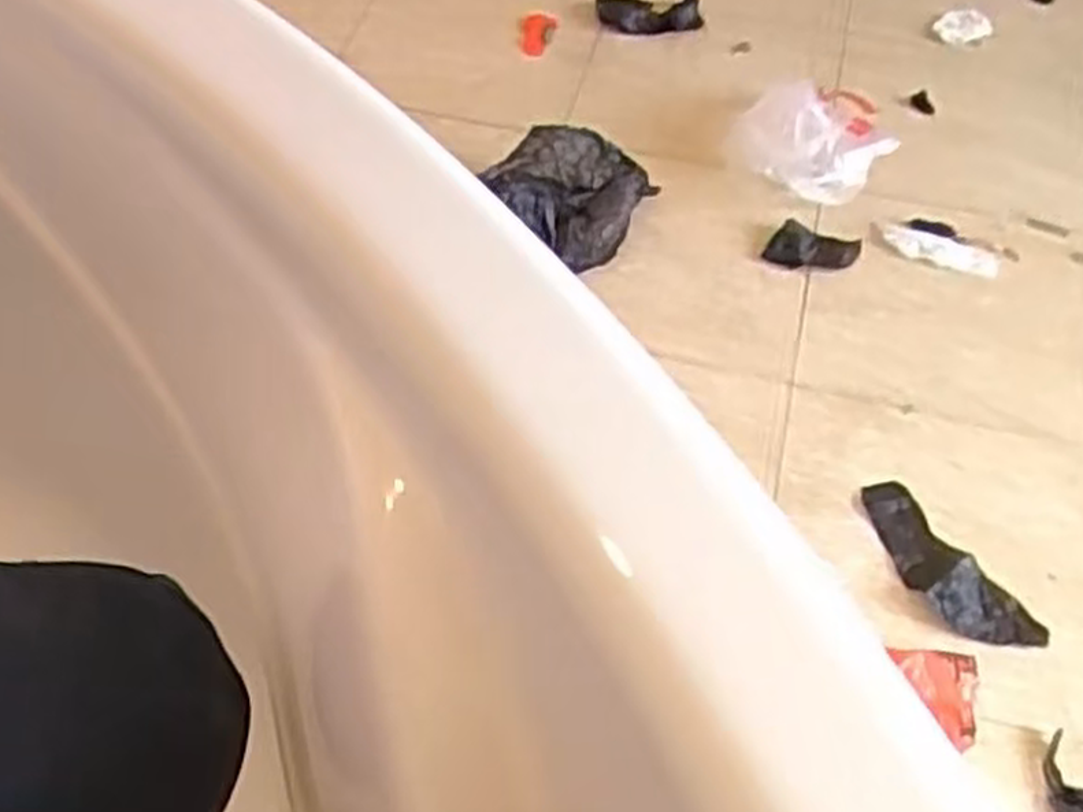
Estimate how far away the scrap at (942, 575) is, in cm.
89.9
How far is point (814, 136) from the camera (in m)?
1.146
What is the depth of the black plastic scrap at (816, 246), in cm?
110.9
